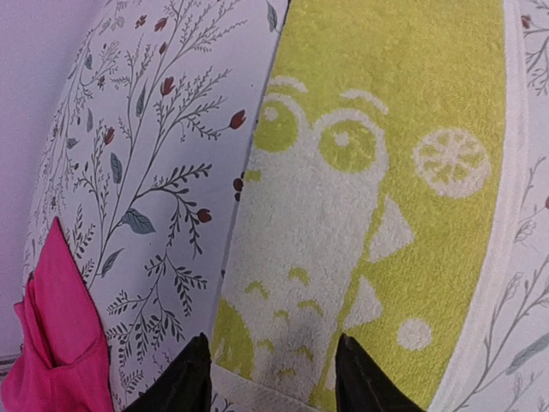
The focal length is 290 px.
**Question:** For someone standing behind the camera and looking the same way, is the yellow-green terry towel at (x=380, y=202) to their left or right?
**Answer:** right

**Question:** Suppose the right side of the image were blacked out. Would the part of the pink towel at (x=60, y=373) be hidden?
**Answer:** no

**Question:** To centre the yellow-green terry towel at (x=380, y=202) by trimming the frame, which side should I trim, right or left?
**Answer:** left

